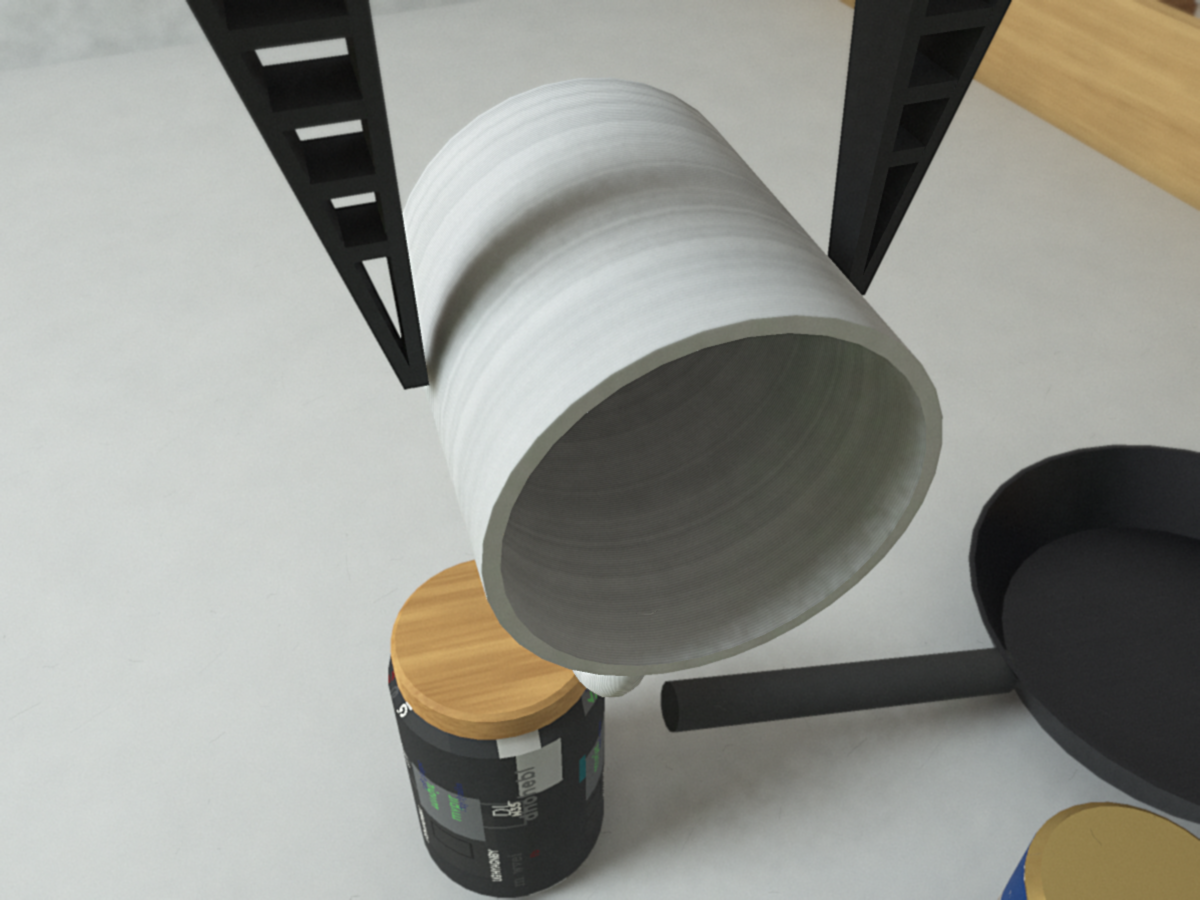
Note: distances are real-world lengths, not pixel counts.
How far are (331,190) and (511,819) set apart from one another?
0.31m

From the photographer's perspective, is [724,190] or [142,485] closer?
[724,190]

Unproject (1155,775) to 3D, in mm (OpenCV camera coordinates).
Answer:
(262, 154, 493)

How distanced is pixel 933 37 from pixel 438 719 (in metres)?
0.28

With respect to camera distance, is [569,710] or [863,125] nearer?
[863,125]

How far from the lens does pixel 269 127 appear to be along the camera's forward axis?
0.14 metres

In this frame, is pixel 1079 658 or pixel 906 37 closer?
pixel 906 37

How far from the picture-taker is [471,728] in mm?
367

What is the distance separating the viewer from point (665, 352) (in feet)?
0.47

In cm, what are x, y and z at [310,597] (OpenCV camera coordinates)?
(-16.0, 8.1, 57.7)

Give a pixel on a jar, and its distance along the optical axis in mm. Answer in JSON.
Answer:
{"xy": [493, 743], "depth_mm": 373}

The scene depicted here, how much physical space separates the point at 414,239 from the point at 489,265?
0.03 meters

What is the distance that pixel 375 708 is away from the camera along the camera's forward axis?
52.4cm

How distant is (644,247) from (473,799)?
0.29m

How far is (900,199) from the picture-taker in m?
0.18

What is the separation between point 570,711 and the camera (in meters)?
0.38

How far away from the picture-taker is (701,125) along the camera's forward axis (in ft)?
0.66

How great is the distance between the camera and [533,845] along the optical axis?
16.56 inches
